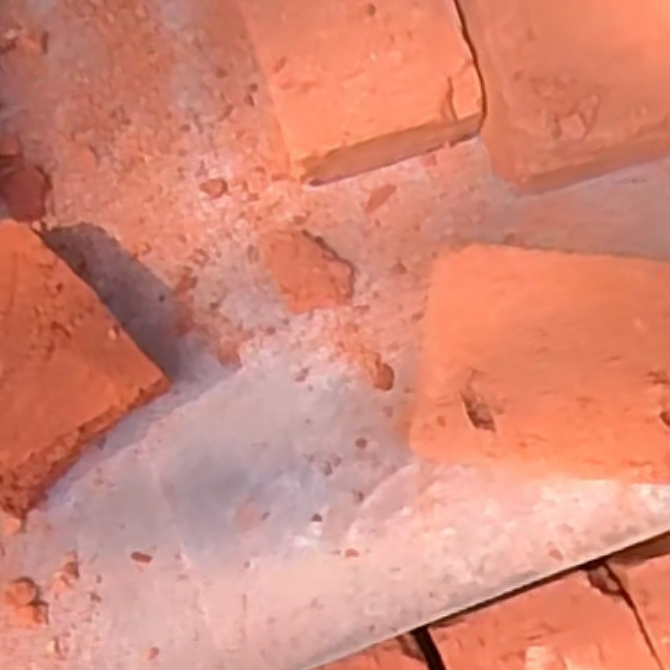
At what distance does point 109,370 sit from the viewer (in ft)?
1.532

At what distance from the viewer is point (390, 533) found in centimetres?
51.0

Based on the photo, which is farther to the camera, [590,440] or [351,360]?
[351,360]

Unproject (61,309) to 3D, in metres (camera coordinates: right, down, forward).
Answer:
(-0.131, -0.012, 0.475)

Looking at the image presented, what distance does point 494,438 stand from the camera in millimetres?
469

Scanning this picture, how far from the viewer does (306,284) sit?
516 millimetres

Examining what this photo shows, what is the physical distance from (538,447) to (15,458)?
24.3 centimetres

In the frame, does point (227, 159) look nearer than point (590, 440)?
No

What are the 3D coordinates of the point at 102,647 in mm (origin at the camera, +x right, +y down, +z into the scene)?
(-118, 159, 497)

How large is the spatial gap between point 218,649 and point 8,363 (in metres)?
0.178

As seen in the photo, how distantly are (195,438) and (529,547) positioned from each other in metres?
0.179

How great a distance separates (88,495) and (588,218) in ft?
0.984

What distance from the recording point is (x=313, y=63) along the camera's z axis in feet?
1.644

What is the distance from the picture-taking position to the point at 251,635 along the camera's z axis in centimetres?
50.2

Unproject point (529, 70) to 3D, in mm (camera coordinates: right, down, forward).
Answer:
(91, -125, 493)

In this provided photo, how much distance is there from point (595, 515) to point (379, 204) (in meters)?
0.195

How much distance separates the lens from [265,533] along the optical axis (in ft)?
1.669

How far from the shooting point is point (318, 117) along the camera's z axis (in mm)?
497

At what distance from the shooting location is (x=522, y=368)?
475 mm

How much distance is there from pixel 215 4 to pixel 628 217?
248 mm
